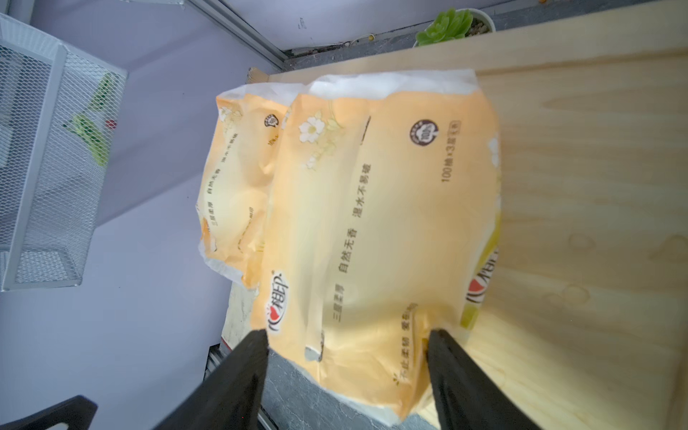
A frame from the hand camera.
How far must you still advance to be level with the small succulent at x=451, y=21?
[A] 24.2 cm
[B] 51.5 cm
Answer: [A]
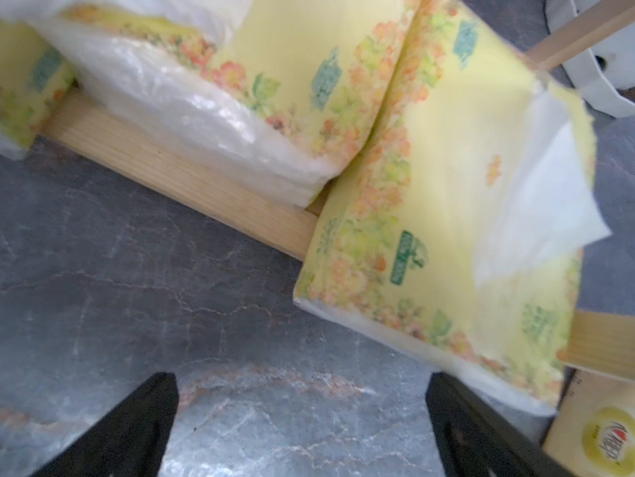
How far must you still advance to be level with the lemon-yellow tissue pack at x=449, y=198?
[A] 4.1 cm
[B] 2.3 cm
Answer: [B]
